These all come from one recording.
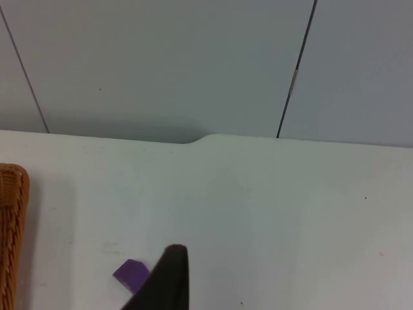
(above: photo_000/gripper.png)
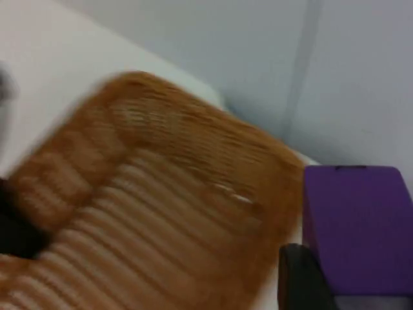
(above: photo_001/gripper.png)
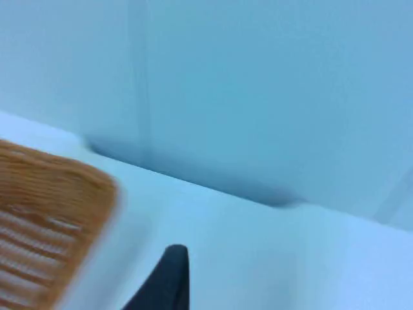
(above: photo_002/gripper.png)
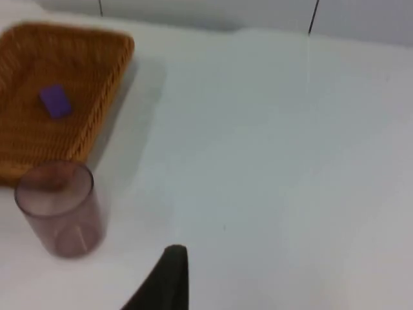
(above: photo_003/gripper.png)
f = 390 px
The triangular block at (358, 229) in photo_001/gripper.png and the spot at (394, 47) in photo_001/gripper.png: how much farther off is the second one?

32.7 centimeters.

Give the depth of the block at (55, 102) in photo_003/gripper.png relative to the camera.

53.9 centimeters.

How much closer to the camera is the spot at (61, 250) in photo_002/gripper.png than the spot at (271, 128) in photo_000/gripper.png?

13.1 centimeters.

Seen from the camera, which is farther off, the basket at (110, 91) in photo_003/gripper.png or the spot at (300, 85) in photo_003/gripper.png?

The spot at (300, 85) in photo_003/gripper.png.

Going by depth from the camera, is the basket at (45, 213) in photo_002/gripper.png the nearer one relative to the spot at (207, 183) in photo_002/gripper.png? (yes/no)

Yes.

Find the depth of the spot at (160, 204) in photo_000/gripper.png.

58.7 centimeters.

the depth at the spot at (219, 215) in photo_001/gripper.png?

52.9 centimeters.

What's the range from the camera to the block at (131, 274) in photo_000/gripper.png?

49.3 centimeters.

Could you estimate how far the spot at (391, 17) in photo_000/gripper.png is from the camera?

48.7 centimeters.

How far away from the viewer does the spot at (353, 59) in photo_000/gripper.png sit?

53.9 centimeters.

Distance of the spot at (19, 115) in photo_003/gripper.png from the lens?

55.1 centimeters.

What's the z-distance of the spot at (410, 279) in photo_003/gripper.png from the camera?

41.4 centimeters.

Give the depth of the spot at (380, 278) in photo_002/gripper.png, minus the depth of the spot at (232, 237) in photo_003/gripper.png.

11.7 centimeters.

